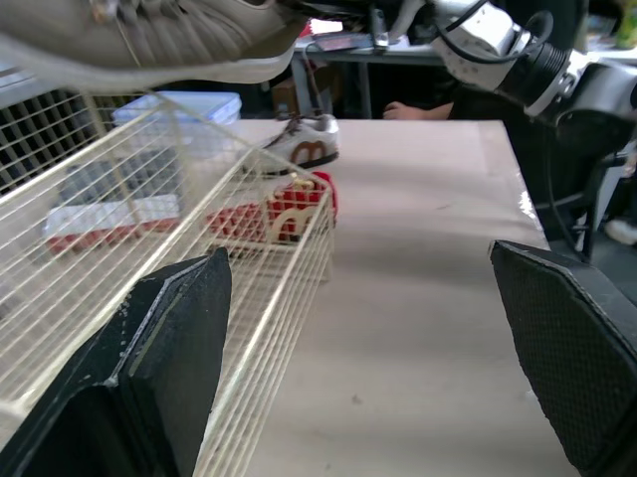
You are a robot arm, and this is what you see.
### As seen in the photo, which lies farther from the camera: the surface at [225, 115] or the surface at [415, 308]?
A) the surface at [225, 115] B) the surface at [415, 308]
A

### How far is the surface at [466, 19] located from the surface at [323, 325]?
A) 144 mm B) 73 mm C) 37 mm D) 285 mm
D

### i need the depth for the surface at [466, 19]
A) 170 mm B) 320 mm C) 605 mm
B

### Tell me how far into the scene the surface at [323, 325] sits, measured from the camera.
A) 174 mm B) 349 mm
B

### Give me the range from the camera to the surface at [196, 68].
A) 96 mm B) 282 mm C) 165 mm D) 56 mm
B

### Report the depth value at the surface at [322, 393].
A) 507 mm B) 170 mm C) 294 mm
C

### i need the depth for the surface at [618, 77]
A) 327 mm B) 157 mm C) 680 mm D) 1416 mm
A

